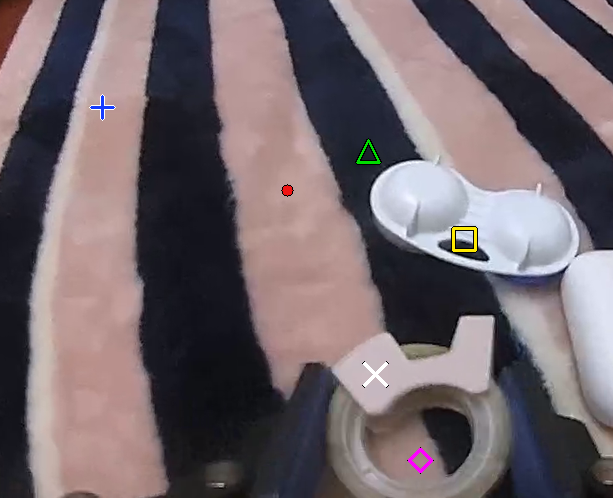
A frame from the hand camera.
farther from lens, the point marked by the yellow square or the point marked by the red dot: point marked by the red dot
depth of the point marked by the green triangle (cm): 17
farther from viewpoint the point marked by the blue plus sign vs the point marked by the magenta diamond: point marked by the blue plus sign
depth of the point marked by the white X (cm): 11
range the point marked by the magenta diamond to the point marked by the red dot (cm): 9
